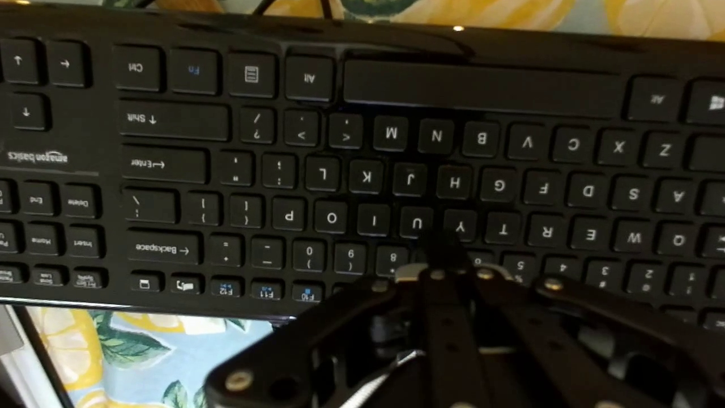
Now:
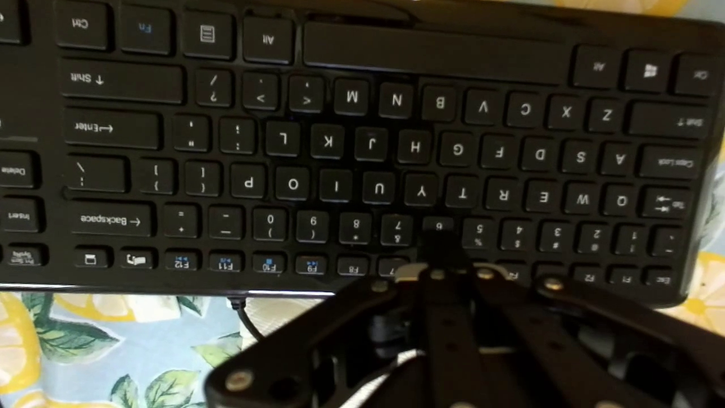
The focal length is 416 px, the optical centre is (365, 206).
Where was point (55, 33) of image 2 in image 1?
[113, 76]
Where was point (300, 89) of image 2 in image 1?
[340, 126]
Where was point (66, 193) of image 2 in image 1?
[123, 223]
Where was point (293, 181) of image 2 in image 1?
[332, 215]
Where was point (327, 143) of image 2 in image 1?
[366, 178]
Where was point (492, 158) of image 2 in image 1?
[536, 194]
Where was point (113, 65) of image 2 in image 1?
[165, 105]
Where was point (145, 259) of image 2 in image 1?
[193, 285]
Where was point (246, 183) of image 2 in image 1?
[286, 217]
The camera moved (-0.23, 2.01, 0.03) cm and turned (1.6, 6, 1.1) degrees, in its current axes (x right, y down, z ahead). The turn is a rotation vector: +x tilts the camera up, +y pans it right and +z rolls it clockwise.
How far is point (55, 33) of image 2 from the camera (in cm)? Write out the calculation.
Match in image 1: (113, 76)
Lens distortion: small
With the camera's turn undone = (113, 76) rotated by (-1.6, -6, -1.1) degrees = (49, 85)
Shift in y = 85 − 33 = 52 px
Pixels from centre = 85 − 206 = -121 px
Depth = (focal length × move down − pixels from centre × move ahead) ÷ shift = (416 × 2.01 − (-121) × 0.03) ÷ 52 = (836.16 − (-3.63)) ÷ 52 = 839.79 ÷ 52 = 16.1 cm
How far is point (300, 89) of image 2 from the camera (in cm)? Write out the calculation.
Match in image 1: (340, 126)
Lens distortion: small
With the camera's turn undone = (340, 126) rotated by (-1.6, -6, -1.1) degrees = (295, 138)
Shift in y = 138 − 89 = 49 px
Pixels from centre = 138 − 206 = -68 px
Depth = (focal length × move down − pixels from centre × move ahead) ÷ shift = (416 × 2.01 − (-68) × 0.03) ÷ 49 = (836.16 − (-2.04)) ÷ 49 = 838.2 ÷ 49 = 17.1 cm
